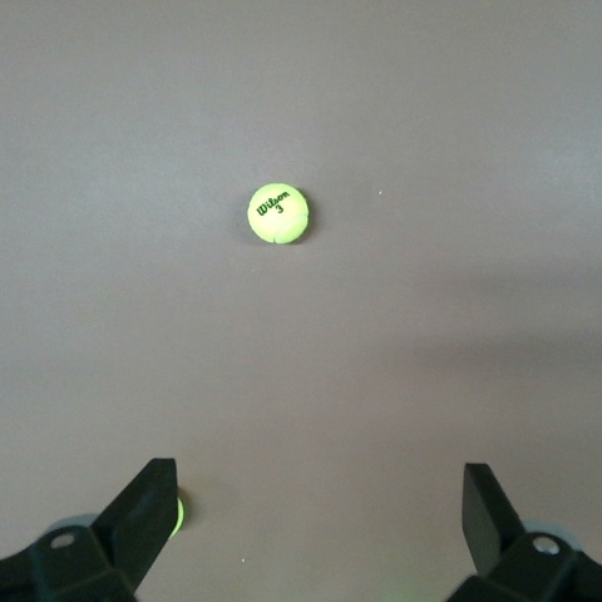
- the ball seen at (279, 207) distance along gripper axis: 38.2cm
- left or right the ball seen at (279, 207): left
